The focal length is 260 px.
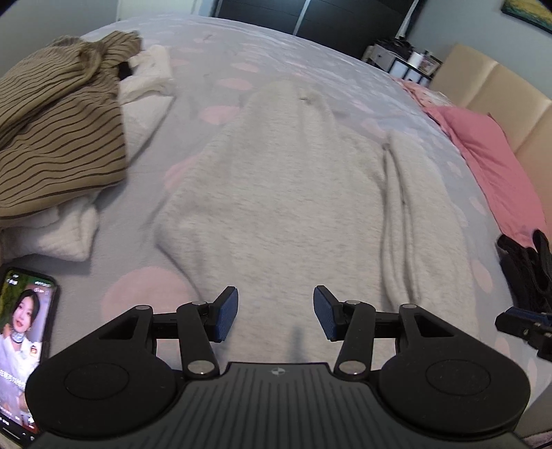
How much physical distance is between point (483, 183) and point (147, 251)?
0.93 m

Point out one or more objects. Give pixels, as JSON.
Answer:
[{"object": "brown striped garment", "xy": [58, 131]}, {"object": "lit phone", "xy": [24, 331]}]

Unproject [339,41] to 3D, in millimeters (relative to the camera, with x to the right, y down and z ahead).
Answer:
(560, -1721, 1853)

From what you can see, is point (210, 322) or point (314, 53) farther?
point (314, 53)

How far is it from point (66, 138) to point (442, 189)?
0.52 metres

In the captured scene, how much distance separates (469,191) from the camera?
570 millimetres

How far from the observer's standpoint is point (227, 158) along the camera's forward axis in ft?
0.88

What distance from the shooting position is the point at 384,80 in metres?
1.09

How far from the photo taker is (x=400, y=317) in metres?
0.09

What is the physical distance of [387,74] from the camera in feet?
4.29

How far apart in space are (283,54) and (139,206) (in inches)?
32.41

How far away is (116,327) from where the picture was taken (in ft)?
0.24

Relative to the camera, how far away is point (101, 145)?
204 millimetres

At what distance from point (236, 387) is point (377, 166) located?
0.42 metres

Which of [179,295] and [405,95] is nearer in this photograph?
[179,295]

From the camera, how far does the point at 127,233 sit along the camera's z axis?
208 millimetres

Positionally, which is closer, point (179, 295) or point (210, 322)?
point (210, 322)

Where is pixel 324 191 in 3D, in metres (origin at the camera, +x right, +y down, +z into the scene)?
(0.056, -0.046, 0.305)
